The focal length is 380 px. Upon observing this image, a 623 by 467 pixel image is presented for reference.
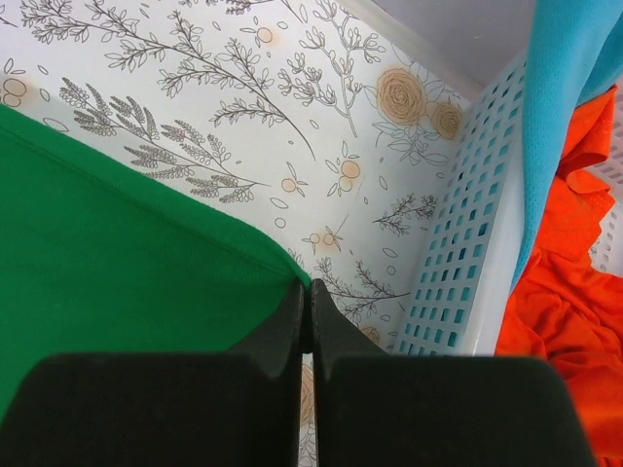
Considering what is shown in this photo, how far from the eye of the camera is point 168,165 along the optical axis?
0.200 m

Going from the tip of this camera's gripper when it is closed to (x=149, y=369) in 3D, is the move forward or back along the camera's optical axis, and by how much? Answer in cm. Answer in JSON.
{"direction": "back", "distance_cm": 11.6}

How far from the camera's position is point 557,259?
26.9cm

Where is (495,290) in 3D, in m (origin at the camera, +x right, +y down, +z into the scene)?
(0.068, 0.019, 0.140)

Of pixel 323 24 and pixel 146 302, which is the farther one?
pixel 323 24

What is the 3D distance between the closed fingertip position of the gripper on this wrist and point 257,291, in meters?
0.029

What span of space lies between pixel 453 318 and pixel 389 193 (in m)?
0.105

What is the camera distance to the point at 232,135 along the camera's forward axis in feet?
0.700

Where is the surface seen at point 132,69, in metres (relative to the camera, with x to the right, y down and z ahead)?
(-0.093, -0.087, 0.196)

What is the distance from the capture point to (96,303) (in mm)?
165

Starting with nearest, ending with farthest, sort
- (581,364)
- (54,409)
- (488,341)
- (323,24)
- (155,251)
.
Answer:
(54,409)
(488,341)
(155,251)
(581,364)
(323,24)

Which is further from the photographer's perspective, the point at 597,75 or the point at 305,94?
the point at 305,94

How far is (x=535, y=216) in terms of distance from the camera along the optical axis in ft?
0.476

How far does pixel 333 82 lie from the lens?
0.781 feet

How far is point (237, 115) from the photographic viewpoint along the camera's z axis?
0.215 meters

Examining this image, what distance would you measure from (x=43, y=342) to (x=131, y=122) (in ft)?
0.367

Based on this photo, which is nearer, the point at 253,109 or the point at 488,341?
the point at 488,341

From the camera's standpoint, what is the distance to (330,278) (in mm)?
230

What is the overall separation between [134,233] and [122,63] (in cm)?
9.6

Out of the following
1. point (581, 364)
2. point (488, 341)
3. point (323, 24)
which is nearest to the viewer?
point (488, 341)

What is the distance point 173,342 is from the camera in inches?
6.74

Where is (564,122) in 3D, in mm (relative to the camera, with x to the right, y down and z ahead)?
(99, -46, 149)

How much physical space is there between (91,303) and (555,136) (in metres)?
0.203

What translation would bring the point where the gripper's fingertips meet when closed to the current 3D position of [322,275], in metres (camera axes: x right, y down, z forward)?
(0.008, 0.003, 0.079)

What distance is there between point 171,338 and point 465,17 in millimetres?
268

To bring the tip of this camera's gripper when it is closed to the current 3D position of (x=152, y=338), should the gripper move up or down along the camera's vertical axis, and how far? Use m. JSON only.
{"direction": "down", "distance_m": 0.026}

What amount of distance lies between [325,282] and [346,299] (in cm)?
1.7
